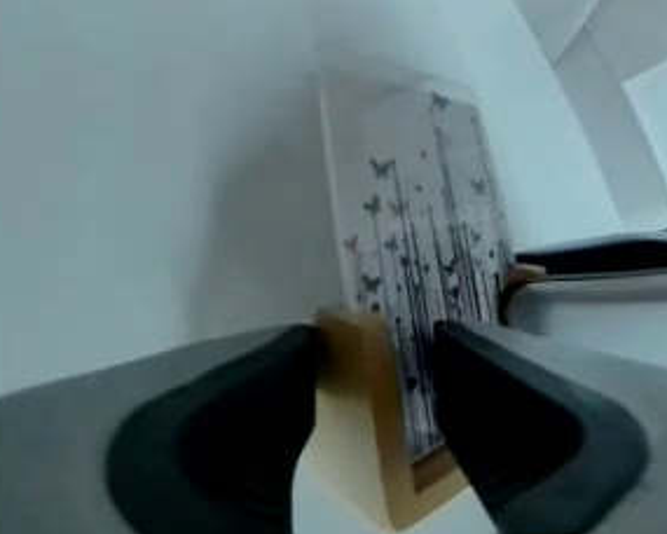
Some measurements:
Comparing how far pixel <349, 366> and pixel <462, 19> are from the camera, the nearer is pixel <349, 366>.
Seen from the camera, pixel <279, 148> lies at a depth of 14.2 cm.
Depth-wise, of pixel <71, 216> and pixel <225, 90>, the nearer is pixel <71, 216>.
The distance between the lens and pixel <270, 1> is 14.8 cm.
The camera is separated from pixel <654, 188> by 70.6 cm.
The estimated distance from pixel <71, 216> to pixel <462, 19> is 33.1 cm.
